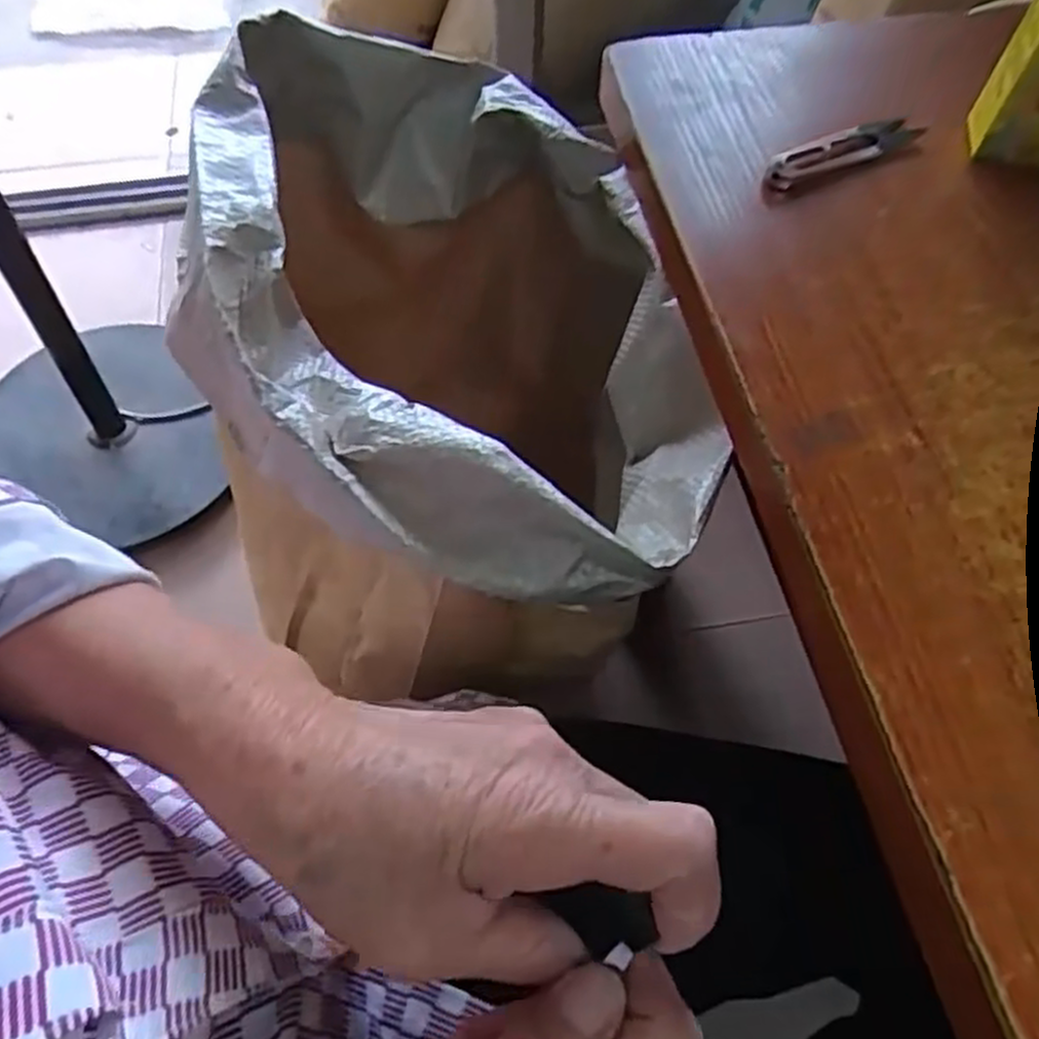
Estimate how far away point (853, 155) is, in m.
0.434
